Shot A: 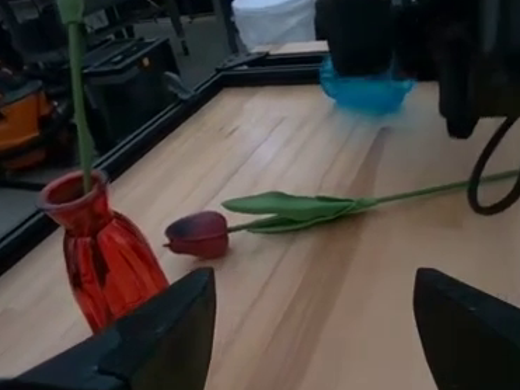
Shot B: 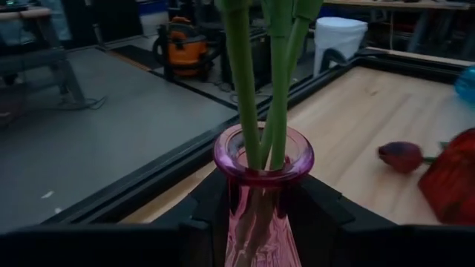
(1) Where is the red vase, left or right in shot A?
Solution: left
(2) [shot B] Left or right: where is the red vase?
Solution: right
